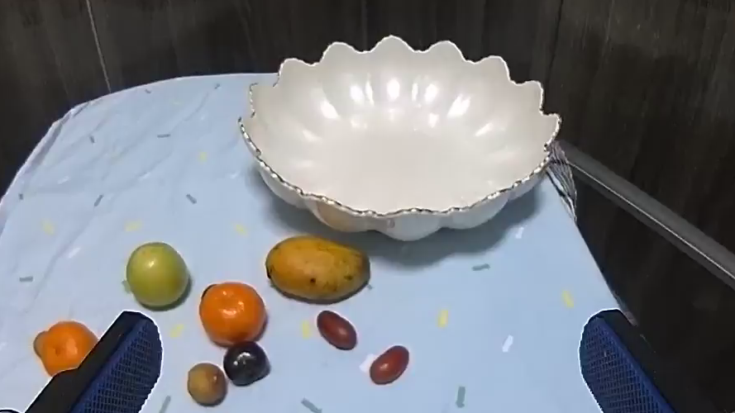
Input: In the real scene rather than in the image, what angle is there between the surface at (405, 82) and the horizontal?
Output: Approximately 48°.
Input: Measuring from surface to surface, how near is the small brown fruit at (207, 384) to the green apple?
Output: Approximately 7.0 centimeters.
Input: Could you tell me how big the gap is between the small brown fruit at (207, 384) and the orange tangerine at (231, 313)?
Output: Approximately 2.8 centimeters.
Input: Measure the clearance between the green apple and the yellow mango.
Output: Approximately 6.3 centimeters.
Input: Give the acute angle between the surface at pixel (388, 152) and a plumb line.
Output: Approximately 90°.
